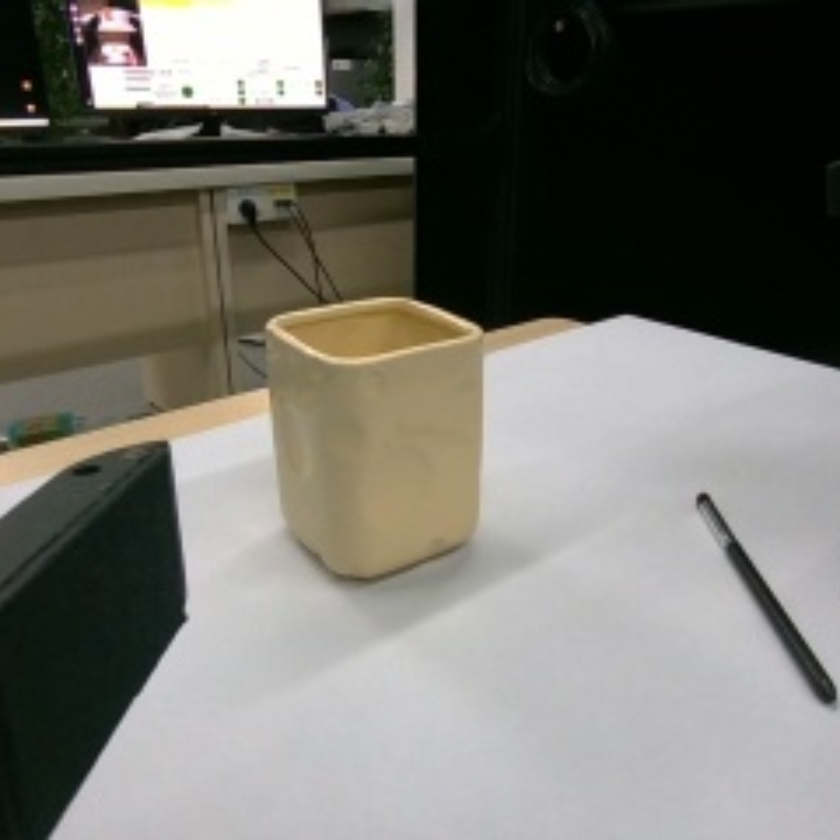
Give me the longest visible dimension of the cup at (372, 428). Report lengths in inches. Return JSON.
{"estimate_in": 5.4}
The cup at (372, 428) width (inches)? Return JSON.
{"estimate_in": 3.7}
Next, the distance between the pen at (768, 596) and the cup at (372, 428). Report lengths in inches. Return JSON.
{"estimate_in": 7.4}
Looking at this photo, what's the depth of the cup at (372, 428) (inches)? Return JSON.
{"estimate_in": 12.3}
